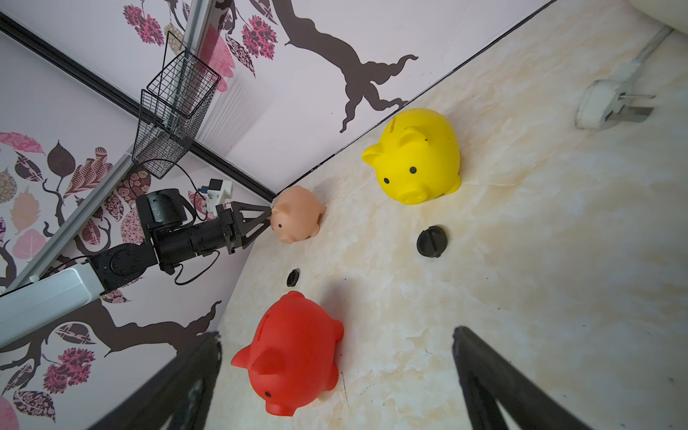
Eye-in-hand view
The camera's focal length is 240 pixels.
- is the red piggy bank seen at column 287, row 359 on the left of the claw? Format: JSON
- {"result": true}
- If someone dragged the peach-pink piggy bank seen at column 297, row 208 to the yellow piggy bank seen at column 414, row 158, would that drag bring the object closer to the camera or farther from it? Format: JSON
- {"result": "closer"}
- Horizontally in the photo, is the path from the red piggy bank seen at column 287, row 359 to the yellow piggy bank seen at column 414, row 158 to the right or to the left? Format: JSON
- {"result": "right"}
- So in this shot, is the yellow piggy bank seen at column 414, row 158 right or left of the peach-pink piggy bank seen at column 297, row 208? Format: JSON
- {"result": "right"}
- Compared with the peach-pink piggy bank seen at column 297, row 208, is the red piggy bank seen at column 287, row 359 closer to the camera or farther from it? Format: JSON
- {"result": "closer"}
